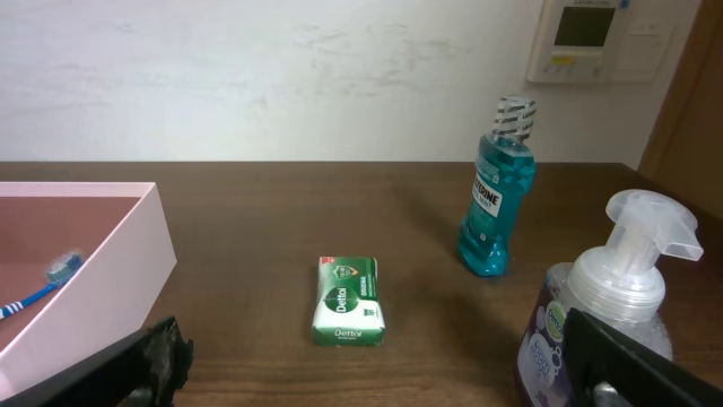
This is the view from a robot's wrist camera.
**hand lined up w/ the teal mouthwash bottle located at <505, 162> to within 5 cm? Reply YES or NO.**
NO.

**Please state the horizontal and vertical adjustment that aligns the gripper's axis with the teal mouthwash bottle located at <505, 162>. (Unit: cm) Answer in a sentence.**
It's 13.0 cm to the right and 3.2 cm down.

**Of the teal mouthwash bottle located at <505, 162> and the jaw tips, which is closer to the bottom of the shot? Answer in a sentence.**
The jaw tips are closer to the bottom edge than the teal mouthwash bottle located at <505, 162>.

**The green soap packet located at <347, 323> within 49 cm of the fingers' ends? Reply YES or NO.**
YES.

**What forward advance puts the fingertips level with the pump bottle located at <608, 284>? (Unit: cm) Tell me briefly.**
Around 8.7 cm to go.

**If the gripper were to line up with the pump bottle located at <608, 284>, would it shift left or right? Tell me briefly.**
Should be right.

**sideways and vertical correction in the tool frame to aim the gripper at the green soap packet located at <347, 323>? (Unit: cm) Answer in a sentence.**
To center the green soap packet located at <347, 323> on the tool axis, the gripper moves 0.9 cm to the left and 13.3 cm down.

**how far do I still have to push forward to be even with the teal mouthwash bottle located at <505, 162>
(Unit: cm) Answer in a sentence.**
That'd be 24.3 cm.

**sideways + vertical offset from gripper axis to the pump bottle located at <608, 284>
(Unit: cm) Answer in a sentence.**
To center the pump bottle located at <608, 284> on the tool axis, the gripper moves 13.3 cm to the right and 4.9 cm down.

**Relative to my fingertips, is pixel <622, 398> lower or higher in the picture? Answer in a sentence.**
Pixel <622, 398> is lower in the picture.

